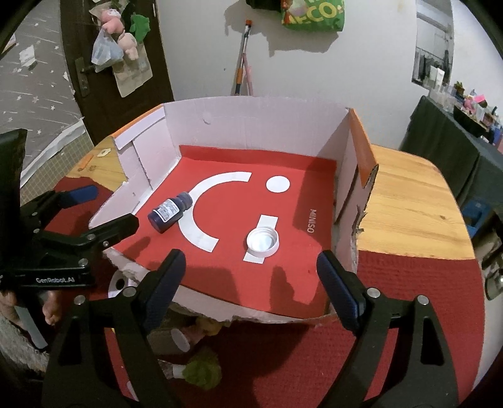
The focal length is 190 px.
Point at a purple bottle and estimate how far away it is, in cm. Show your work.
Pixel: (168, 213)
Opposite edges: (163, 201), (178, 219)
Size in the image = √((178 - 163)² + (219 - 201)²) = 23 px
Physical size ≈ 2.8 cm
Depth = focal length · physical size / size in the image = 190 · 2.8 / 23 = 23.1 cm
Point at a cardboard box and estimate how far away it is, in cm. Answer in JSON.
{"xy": [219, 149], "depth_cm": 29.5}
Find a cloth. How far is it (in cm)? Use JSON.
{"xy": [264, 357], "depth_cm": 12.4}
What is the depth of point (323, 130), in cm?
22.5
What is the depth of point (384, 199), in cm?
23.9
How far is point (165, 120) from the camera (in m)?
0.280
